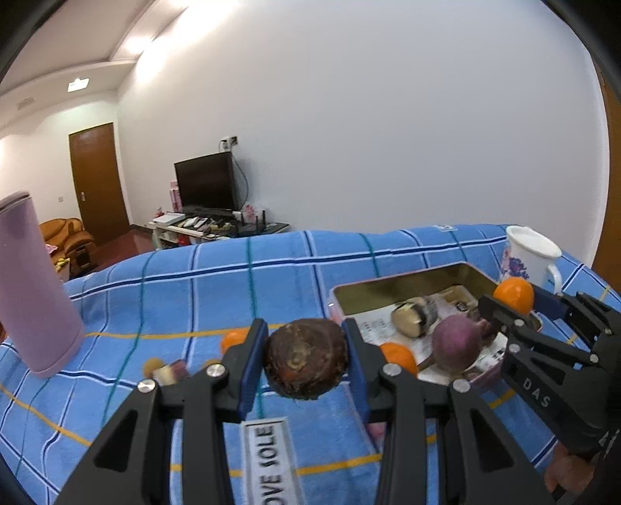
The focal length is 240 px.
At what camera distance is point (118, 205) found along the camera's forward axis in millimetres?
3131

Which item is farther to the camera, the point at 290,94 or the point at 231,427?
the point at 290,94

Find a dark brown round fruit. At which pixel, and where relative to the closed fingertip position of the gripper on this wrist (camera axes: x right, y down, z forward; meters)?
(306, 363), offset (0.001, 0.005, -0.040)

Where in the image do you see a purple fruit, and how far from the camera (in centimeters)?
(456, 348), 15.7 centimeters

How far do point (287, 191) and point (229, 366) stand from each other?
1522mm

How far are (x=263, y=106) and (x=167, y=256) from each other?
145.8 cm

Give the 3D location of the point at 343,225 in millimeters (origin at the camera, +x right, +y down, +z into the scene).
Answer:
(239, -244, 1404)

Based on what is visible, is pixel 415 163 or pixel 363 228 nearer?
pixel 415 163

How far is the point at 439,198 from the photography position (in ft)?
3.377

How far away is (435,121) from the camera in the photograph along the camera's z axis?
0.866 meters

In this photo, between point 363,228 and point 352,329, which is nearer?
point 352,329

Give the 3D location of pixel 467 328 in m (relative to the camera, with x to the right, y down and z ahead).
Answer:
(0.137, 0.053, 0.159)

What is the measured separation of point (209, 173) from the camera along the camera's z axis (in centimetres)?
164.0

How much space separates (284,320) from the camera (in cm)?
26.2

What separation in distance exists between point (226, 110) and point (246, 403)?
1950mm

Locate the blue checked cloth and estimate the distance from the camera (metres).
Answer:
(217,284), 0.280 metres

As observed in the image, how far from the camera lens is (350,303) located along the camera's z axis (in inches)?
10.01

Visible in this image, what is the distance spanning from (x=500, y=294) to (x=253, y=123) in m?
1.705

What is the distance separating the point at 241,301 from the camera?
0.273 m

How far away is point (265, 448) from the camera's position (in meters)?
0.135
